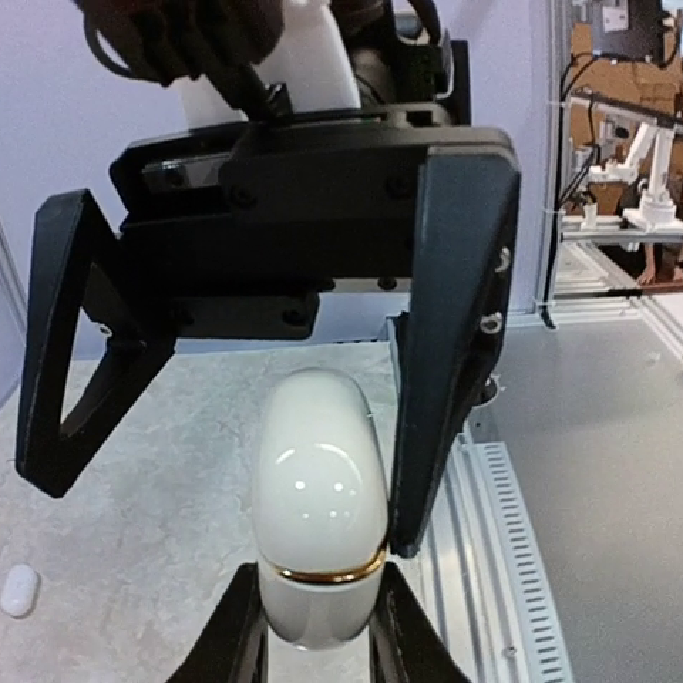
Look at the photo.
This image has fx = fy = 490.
Question: how wide would u say the white earbud located at (318, 473) is
Answer: 2.0 cm

Question: Please report the distance between the lens and the white earbud located at (318, 473).
Answer: Looks like 6.8 cm.

